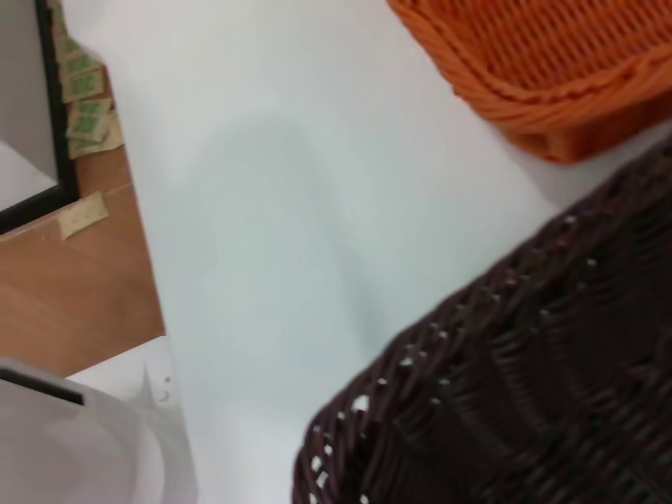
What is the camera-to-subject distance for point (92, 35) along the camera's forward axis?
1.478 ft

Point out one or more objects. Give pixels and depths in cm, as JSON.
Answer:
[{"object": "wooden floor", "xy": [74, 285], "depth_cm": 130.6}, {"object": "orange basket", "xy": [546, 72], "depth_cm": 33.0}]

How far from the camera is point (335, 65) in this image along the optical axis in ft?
1.260

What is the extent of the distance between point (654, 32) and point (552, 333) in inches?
7.42

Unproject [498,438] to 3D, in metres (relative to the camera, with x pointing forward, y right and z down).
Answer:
(0.248, 0.060, 0.071)

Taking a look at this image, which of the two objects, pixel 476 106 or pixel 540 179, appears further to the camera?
pixel 540 179

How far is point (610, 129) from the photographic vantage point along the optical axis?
0.919ft

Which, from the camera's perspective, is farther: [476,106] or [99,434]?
[99,434]

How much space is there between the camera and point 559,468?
261 millimetres

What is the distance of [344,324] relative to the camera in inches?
12.45

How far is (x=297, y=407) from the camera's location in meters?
0.306

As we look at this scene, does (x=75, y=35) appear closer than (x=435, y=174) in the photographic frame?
No

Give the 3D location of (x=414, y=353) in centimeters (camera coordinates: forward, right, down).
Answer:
(21.6, 2.4, 3.4)

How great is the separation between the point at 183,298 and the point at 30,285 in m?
1.134

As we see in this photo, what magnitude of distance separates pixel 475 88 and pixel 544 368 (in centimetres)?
10.8

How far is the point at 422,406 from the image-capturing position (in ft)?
0.725

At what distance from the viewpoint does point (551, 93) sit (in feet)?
0.755

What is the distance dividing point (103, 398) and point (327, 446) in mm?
651
